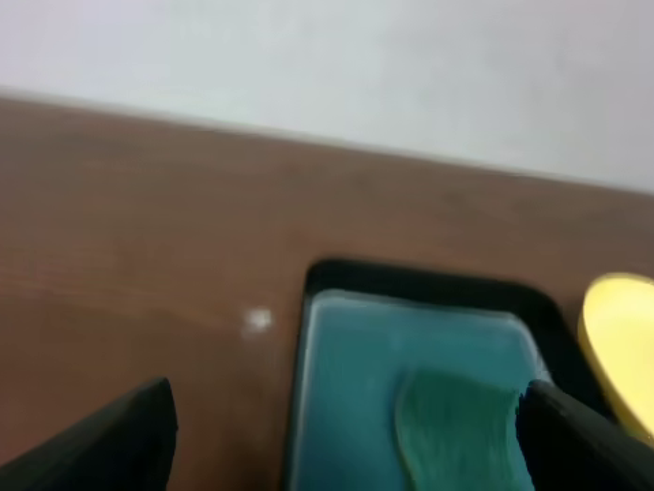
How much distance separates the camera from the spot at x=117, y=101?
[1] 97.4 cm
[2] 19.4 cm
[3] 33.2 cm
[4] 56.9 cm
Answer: 4
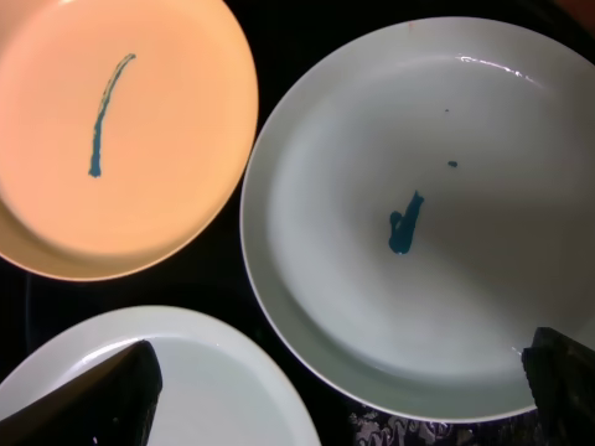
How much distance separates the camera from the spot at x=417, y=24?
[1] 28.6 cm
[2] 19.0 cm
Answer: 2
